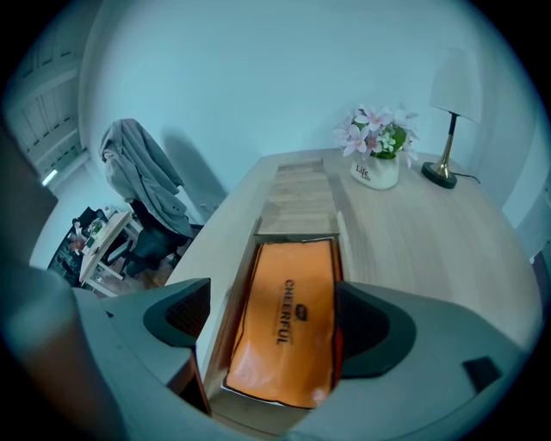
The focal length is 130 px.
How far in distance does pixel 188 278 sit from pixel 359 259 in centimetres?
31.3

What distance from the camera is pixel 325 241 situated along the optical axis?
13.0 cm

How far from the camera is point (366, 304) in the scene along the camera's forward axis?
0.06m

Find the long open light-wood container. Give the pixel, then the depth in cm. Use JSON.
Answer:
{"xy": [231, 293], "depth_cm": 11.1}

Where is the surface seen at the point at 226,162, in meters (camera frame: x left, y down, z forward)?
(0.281, -0.342, 0.727)

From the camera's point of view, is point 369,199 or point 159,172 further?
point 159,172

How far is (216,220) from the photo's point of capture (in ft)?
1.09

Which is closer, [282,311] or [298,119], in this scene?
[282,311]

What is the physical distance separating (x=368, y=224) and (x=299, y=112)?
0.52 meters

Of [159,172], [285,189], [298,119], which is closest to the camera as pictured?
[285,189]

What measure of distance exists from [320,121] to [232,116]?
1.357 ft

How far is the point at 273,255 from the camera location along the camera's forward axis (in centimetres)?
13.4

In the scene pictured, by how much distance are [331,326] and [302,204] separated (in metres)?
0.15

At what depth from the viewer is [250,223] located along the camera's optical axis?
0.29m

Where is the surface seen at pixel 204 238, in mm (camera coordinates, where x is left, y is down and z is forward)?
(168, 47, 295)

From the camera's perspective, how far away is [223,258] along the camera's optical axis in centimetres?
23.9

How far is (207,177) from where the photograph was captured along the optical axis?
2.810ft

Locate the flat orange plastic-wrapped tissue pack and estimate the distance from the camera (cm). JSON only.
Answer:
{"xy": [286, 332], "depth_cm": 7.9}

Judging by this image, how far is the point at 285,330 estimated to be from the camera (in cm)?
8.0
